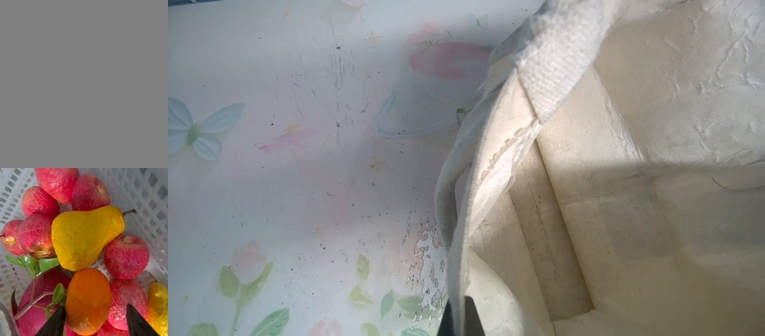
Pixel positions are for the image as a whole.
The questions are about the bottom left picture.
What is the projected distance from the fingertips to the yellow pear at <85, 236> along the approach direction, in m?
0.024 m
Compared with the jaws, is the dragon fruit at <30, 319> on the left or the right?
Left
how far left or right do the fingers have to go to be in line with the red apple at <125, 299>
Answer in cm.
Right: 3.6 cm
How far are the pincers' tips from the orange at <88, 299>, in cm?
2.7 cm
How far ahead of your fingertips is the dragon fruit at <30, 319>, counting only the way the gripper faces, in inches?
0.3 in
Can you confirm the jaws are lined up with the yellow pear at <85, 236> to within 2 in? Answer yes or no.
No
